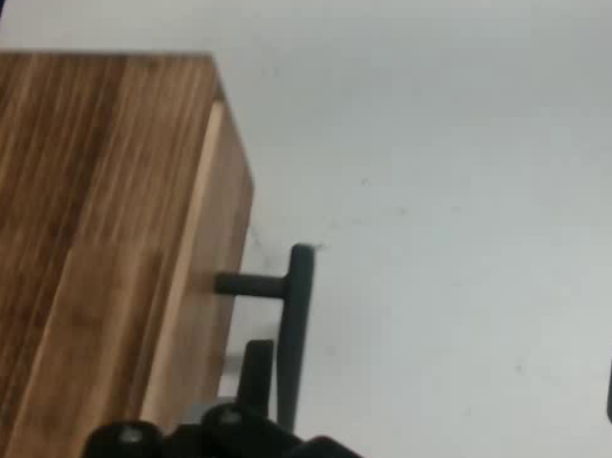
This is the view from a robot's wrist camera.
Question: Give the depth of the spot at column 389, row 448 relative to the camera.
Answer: about 442 mm

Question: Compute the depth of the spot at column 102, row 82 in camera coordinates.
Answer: about 420 mm

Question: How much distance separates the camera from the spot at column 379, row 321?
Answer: about 482 mm

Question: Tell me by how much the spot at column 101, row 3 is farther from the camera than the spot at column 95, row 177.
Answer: about 267 mm

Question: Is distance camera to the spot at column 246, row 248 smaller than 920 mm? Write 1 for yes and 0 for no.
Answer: 1

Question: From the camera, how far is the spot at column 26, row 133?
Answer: about 407 mm

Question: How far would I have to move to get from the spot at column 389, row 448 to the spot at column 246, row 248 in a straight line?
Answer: about 165 mm

